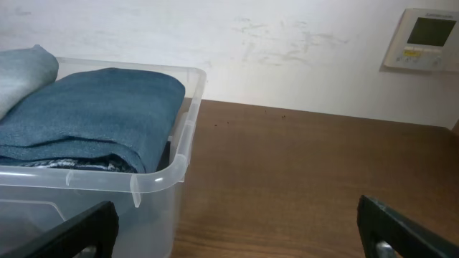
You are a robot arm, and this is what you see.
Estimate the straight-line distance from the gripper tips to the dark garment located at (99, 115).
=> Estimated at 0.201 m.
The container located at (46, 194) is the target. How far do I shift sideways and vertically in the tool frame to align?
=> Move the gripper 0.137 m to the left and 0.047 m down.
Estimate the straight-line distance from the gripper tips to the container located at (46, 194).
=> Estimated at 0.159 m.
